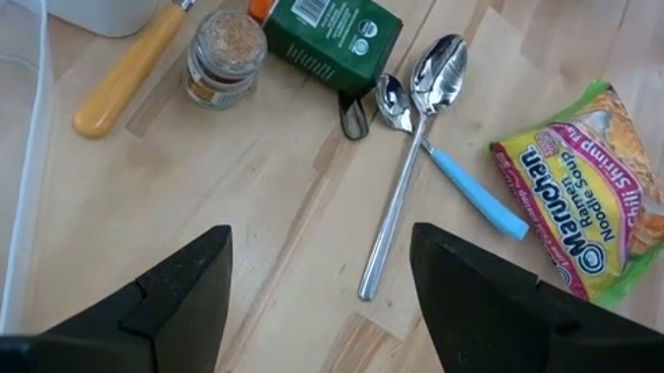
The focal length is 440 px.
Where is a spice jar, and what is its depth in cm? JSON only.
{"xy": [230, 44], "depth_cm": 22.9}
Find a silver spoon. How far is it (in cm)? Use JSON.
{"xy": [438, 71], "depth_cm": 31.7}
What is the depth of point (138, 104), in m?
0.261
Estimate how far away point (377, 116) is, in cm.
31.5
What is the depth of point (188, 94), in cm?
27.3
